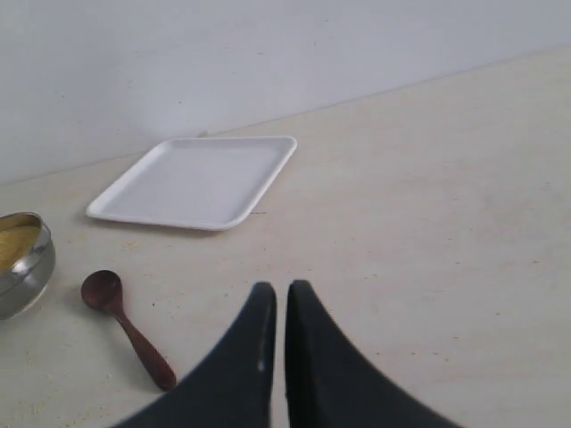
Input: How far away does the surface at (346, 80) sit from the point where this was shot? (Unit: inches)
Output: Close to 26 inches.
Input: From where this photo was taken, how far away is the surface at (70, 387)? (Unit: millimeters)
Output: Roughly 377 millimeters from the viewpoint.
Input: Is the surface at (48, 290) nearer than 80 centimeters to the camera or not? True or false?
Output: true
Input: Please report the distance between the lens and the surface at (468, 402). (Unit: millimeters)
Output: Close to 278 millimeters.
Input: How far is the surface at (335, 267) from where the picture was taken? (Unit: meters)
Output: The surface at (335, 267) sits about 0.40 meters away.
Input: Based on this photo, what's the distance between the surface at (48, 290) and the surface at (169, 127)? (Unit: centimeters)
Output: roughly 32 centimeters
